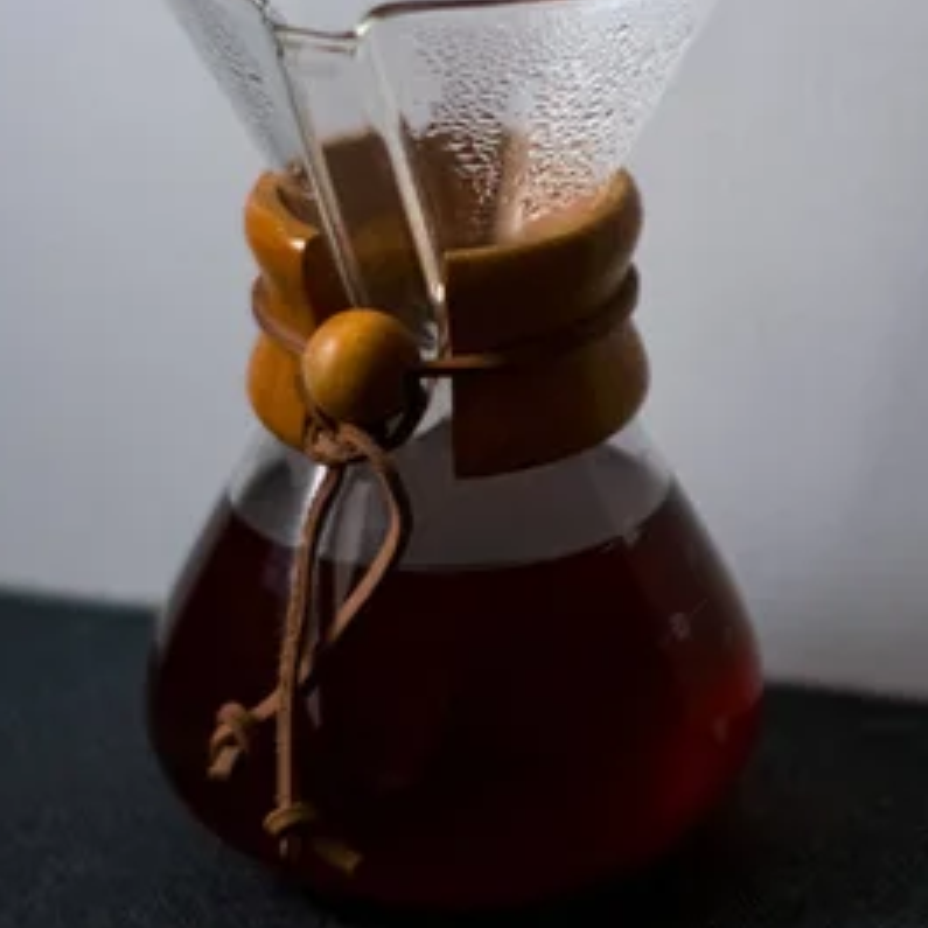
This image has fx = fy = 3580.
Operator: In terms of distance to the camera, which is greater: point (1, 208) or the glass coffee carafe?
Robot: Point (1, 208).
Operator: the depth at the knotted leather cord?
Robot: 0.718 meters.
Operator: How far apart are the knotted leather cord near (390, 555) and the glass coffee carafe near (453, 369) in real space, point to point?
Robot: 0.039 meters.
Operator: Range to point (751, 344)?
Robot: 0.845 meters.
